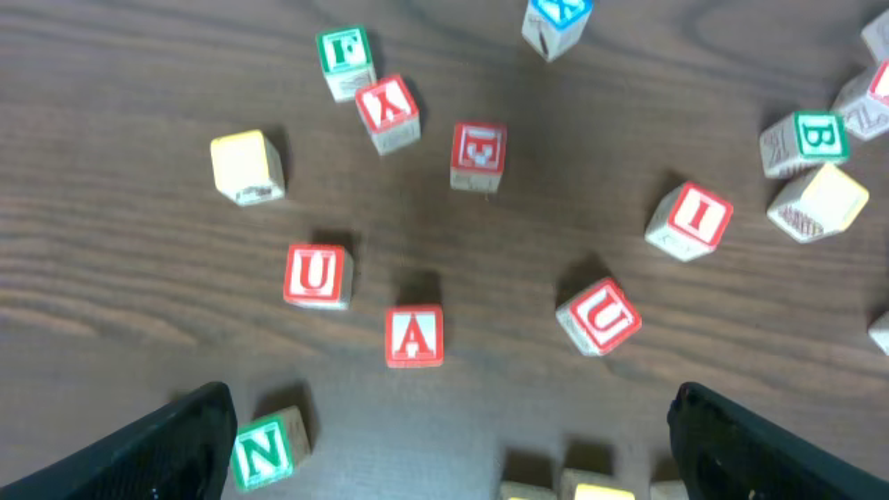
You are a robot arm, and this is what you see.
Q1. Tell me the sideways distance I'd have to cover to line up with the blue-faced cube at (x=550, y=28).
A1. right 2.6 in

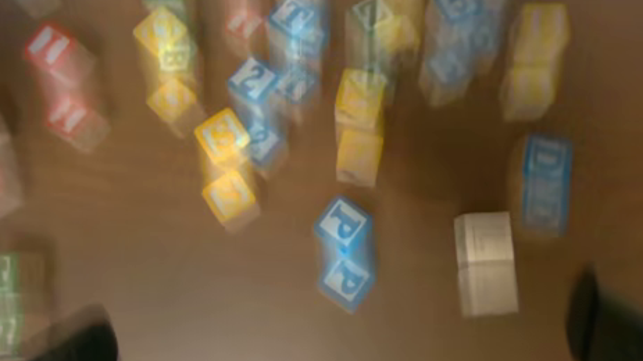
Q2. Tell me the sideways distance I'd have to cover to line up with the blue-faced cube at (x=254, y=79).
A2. left 2.5 in

